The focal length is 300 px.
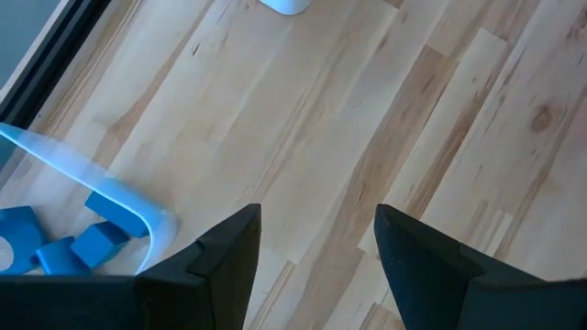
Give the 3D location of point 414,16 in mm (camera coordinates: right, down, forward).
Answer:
(132, -168, 327)

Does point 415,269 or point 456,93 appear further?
point 456,93

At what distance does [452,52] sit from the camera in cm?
32.6

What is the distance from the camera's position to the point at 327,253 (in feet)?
1.025

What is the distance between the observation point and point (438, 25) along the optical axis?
12.89 inches

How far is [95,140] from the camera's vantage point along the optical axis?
1.025ft

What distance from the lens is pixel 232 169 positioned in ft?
1.031

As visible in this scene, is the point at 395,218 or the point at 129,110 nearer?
the point at 395,218

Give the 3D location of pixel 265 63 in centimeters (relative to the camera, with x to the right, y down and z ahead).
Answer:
(-3.2, -11.3, 32.1)

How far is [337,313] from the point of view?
1.016 feet

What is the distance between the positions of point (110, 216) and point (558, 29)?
0.515m

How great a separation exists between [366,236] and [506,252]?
0.154m

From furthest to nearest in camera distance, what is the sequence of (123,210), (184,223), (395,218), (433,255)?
(184,223), (123,210), (395,218), (433,255)

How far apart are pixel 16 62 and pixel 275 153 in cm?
28.4

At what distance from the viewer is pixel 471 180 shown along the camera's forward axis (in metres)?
0.320

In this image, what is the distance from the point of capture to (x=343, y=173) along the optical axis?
317 mm

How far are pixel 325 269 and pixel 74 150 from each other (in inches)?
11.50
